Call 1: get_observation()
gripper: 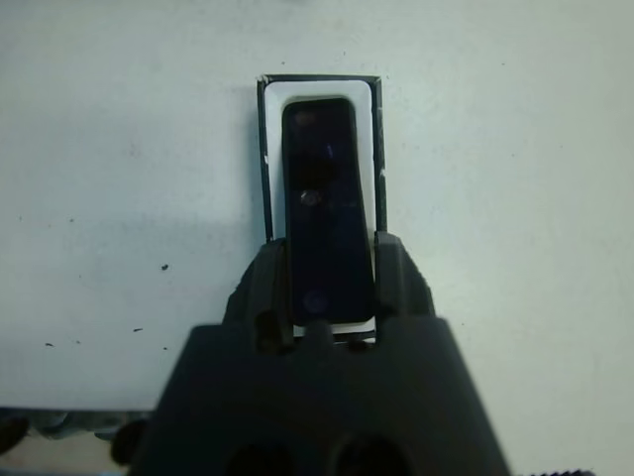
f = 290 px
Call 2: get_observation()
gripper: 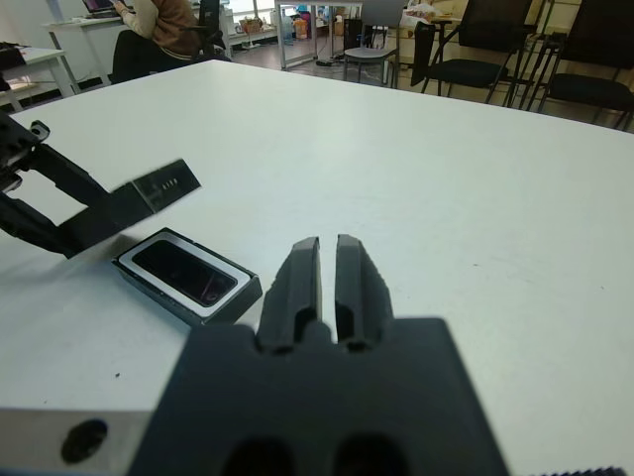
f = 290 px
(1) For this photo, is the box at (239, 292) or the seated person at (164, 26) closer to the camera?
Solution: box
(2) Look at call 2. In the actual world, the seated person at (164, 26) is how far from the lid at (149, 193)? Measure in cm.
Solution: 234.8
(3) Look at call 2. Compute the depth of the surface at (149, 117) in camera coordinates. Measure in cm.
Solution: 49.7
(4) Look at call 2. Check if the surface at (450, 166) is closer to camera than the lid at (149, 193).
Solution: No
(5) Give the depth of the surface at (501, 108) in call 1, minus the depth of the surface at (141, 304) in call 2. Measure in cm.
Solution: -7.7
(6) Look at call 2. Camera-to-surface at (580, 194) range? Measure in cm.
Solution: 32.0
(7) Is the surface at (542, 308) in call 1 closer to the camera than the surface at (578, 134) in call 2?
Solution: Yes
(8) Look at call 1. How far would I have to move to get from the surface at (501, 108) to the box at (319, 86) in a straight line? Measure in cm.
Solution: 9.1
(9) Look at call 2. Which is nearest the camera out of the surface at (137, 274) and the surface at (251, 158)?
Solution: surface at (137, 274)
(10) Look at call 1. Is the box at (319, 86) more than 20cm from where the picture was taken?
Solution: No
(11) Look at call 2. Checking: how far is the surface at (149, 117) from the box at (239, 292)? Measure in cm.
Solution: 46.5
